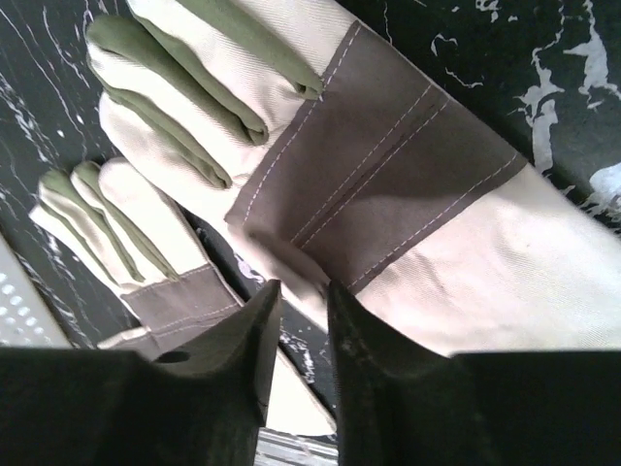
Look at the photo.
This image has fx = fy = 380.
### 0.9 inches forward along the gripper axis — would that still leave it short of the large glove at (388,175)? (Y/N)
Y.

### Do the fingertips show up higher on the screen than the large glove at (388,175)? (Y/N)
N.

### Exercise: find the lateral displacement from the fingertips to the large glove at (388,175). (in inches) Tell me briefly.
I'd say 1.3 inches to the right.

